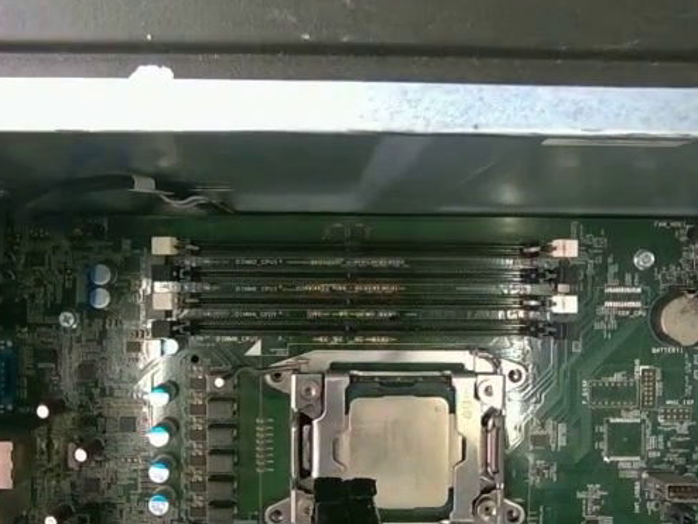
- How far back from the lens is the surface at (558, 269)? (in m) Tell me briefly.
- In camera coordinates, the surface at (558, 269) has a depth of 0.213m.
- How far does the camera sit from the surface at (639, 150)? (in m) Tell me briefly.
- Seen from the camera, the surface at (639, 150) lies at a depth of 0.124m.
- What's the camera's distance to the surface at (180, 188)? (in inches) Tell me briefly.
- The surface at (180, 188) is at a depth of 7.3in.
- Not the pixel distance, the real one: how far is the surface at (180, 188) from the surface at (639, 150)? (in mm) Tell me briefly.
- The real-world distance between the surface at (180, 188) and the surface at (639, 150) is approximately 132mm.
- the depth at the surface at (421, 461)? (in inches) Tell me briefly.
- Along the camera's viewing axis, the surface at (421, 461) is 8.4in out.
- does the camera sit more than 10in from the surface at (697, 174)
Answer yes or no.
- no
